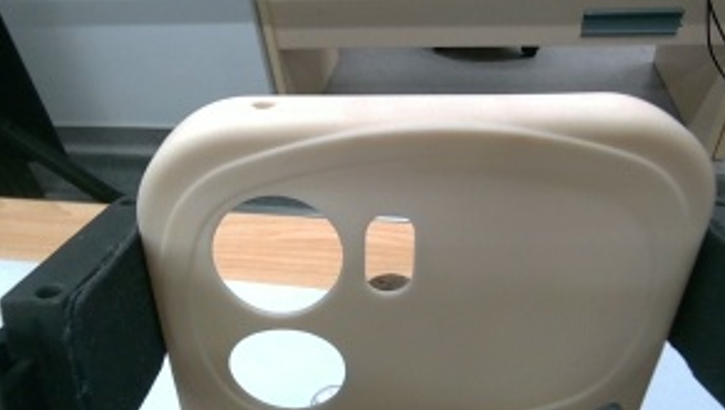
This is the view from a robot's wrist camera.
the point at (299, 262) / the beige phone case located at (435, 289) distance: 365 mm
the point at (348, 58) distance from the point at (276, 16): 699 mm
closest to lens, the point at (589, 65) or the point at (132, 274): the point at (132, 274)
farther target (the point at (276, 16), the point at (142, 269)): the point at (276, 16)
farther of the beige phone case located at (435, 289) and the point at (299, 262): the point at (299, 262)
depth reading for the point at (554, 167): 68 mm
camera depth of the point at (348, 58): 2069 mm
